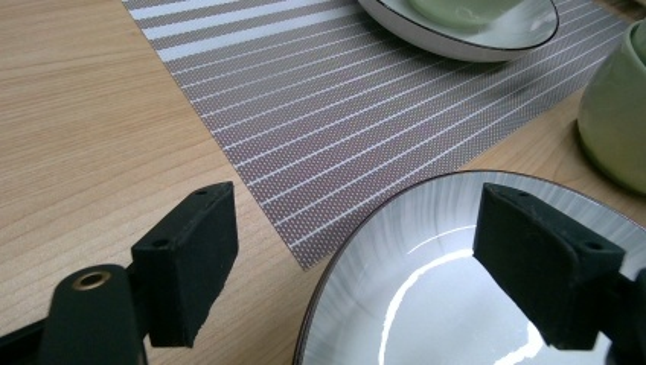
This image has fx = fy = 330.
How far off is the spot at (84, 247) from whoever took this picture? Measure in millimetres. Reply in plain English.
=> I'd say 135 millimeters.
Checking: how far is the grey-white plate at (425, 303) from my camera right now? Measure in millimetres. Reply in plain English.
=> That's 141 millimeters.
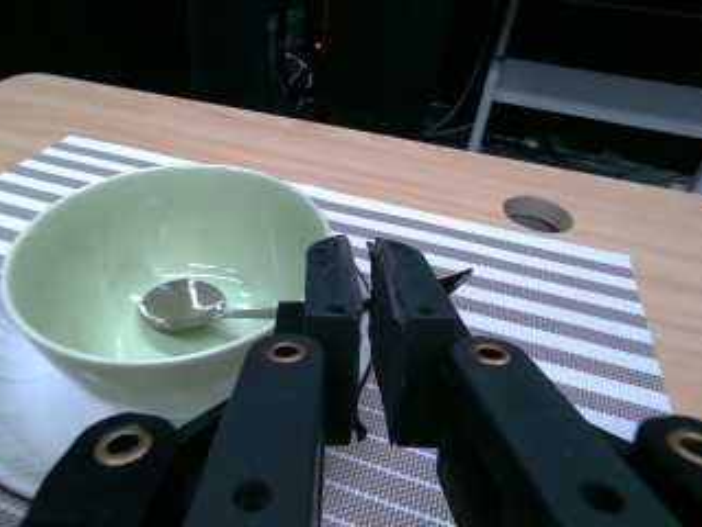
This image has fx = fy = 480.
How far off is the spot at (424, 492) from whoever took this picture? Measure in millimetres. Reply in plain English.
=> I'd say 189 millimeters.
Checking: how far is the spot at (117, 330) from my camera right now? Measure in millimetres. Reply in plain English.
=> That's 212 millimeters.
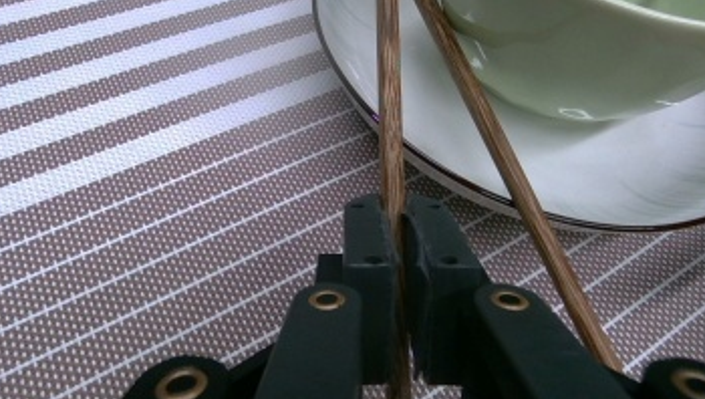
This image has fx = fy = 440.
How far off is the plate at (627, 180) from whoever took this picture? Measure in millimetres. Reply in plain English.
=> I'd say 160 millimeters.
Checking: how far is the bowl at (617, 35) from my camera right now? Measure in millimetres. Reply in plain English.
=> That's 109 millimeters.
